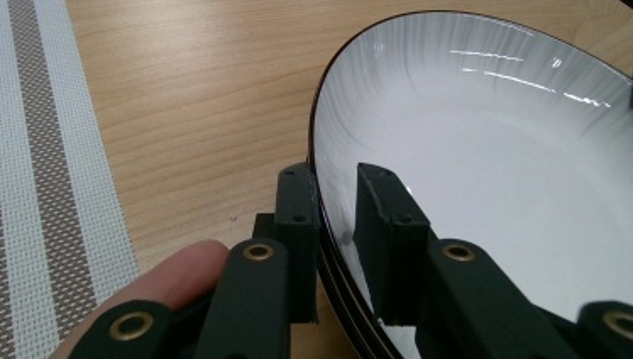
range the spot at 31,287 to the spot at 33,249 (cm) ... 1.3
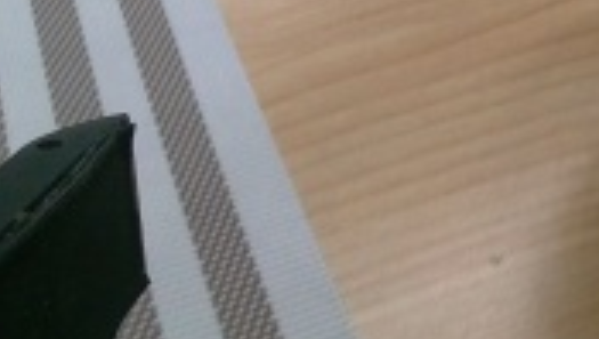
range the spot at 244,179 to the spot at 419,111 (cm) ... 5.0
